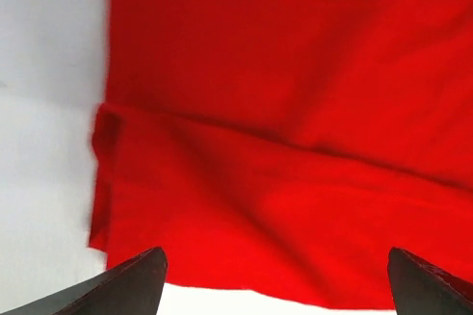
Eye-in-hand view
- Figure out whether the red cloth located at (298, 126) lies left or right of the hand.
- right
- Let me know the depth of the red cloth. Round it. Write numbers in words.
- twenty centimetres
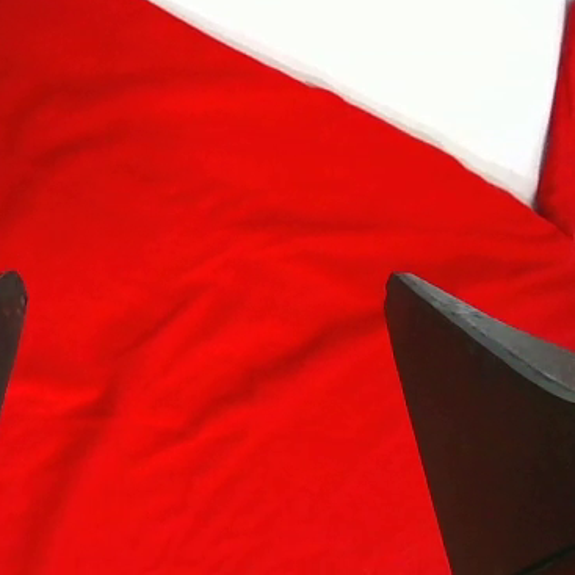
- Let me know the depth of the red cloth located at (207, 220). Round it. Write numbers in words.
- twenty-eight centimetres
